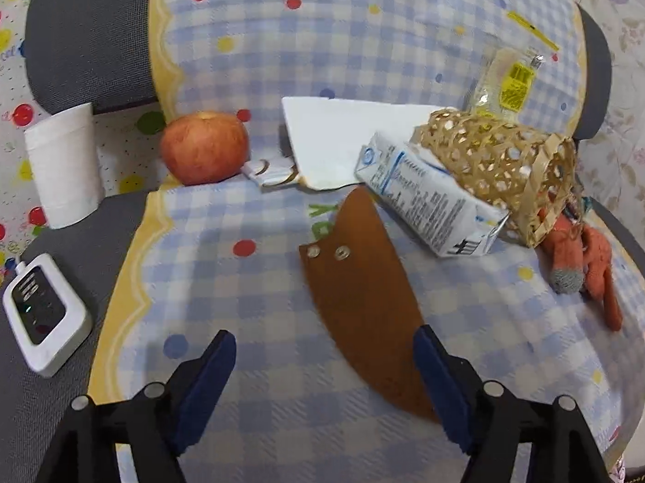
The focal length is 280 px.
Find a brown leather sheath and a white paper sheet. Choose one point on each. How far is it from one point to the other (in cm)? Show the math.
Brown leather sheath: pixel (361, 301), depth ≈ 14.8 cm
White paper sheet: pixel (348, 141), depth ≈ 22.9 cm
Offset across the image ≈ 12.5 cm
Depth offset = 22.9 - 14.8 = 8.1 cm
Straight-line distance = sqrt(offset across the image^2 + depth offset^2) = sqrt(12.5^2 + 8.1^2) = 14.9 cm
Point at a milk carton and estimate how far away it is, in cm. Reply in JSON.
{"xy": [430, 209], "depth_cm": 15.5}
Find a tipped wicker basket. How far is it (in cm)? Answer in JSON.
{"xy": [495, 168], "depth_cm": 17.6}
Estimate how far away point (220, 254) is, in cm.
17.6
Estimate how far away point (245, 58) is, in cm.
19.7
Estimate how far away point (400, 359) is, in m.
0.127
